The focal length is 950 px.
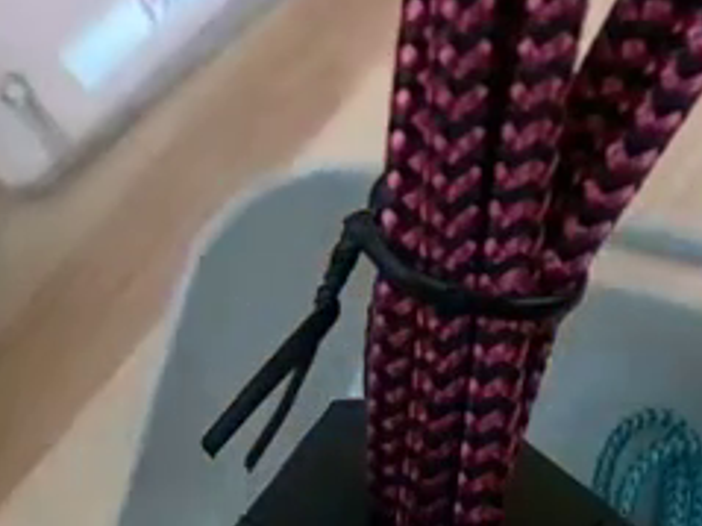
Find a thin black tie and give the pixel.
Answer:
(447,289)

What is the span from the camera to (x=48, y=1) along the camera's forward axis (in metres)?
0.25

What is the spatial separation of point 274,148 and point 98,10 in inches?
2.38

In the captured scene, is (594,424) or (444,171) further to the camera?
(594,424)

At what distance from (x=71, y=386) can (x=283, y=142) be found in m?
0.08

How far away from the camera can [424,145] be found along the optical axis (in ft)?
0.20

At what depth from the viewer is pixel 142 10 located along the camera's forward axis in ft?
0.81

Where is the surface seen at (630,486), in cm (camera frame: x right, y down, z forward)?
(6.0, 4.8, 20.8)

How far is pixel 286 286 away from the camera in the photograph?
175 mm

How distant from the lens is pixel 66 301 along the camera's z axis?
249 millimetres

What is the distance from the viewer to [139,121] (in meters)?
0.25

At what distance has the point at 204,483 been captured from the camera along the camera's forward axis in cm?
17.8

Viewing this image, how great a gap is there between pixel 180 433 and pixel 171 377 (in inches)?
0.62

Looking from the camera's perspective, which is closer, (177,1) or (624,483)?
(624,483)

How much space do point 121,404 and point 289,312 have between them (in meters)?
0.08

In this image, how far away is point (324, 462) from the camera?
0.09 metres

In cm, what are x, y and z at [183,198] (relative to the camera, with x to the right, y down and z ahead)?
(-4.4, -1.7, 24.8)

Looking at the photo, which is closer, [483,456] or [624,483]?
[483,456]
